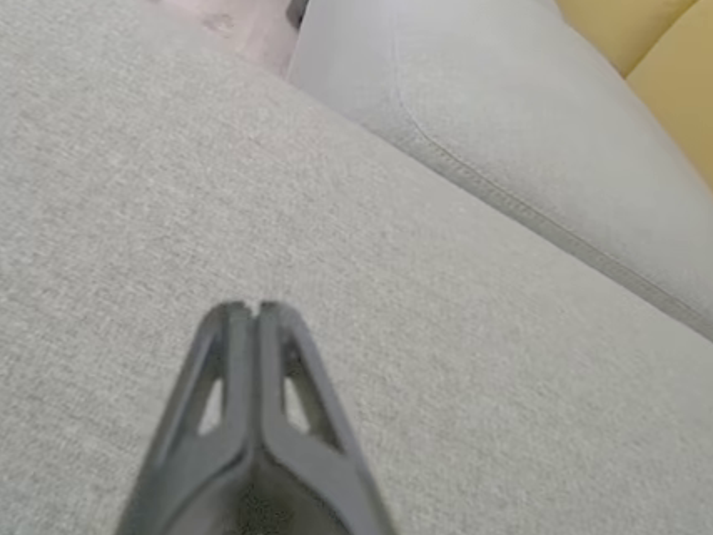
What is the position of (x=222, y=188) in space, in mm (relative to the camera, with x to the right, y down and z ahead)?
(-50, -30, 298)

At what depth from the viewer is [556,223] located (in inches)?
27.30

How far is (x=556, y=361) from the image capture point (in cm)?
35.1

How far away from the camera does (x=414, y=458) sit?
250 mm

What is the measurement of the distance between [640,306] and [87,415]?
1.268 ft

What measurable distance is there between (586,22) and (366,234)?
1.827m

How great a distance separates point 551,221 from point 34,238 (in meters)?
0.535

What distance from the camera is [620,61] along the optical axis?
1.768 metres

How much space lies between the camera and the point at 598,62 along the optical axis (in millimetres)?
1364

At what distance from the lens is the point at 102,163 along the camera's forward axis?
0.866 ft

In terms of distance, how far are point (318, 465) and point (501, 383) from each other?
240 millimetres

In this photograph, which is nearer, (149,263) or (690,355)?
(149,263)

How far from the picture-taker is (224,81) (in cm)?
38.5

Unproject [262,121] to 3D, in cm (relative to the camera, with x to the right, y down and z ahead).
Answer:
(-4.3, -6.7, 36.9)

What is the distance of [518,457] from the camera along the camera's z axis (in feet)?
0.924

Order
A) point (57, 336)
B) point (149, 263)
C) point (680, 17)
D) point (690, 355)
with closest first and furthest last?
point (57, 336) → point (149, 263) → point (690, 355) → point (680, 17)

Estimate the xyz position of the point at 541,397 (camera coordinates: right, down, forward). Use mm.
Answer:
(69, 49, 322)

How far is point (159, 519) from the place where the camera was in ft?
0.229

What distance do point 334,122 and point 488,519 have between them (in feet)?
0.815

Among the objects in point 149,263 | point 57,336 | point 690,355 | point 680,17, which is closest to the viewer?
point 57,336

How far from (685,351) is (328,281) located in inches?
10.27

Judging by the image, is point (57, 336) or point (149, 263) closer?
point (57, 336)
